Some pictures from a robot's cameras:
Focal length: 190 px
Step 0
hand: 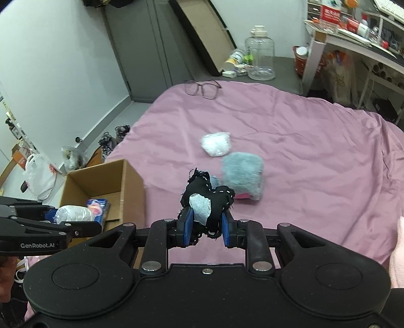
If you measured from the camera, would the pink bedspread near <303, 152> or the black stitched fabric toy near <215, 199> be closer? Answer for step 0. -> black stitched fabric toy
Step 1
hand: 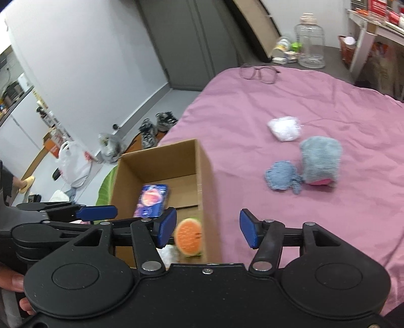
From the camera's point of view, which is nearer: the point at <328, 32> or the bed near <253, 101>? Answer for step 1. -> bed near <253, 101>
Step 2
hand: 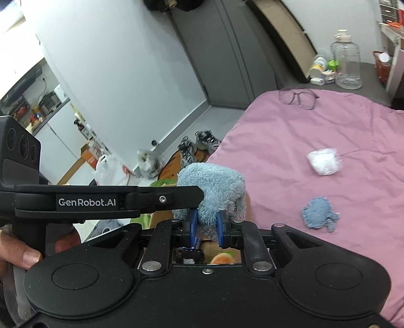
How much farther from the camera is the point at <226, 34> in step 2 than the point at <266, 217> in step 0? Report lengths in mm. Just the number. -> 744
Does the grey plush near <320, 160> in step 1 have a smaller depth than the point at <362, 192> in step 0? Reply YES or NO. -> YES
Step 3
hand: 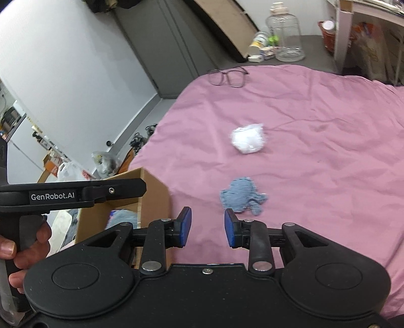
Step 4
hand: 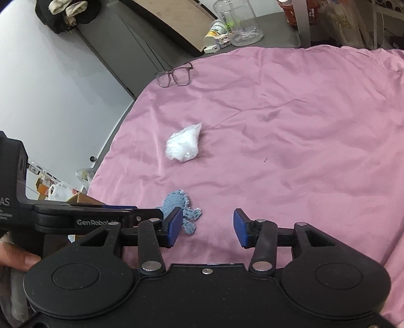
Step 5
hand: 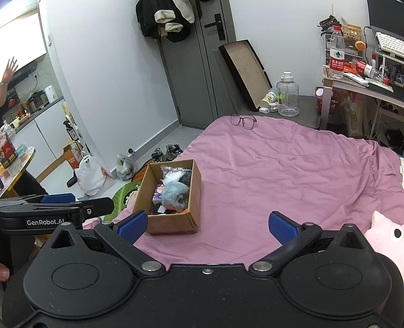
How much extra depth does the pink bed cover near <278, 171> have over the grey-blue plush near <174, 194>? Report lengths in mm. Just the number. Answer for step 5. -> 99
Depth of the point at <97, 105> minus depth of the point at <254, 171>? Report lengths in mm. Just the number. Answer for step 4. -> 1021
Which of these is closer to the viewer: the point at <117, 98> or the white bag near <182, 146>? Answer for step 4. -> white bag near <182, 146>
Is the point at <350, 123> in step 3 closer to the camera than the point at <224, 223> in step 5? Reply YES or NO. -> YES
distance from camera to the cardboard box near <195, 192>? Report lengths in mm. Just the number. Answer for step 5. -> 523
